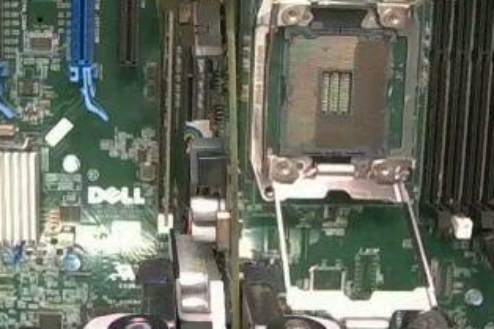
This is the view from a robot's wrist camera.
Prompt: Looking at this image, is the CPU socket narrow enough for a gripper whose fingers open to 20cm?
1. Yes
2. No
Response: 1

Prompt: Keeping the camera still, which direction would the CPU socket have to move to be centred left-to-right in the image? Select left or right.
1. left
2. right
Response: 1

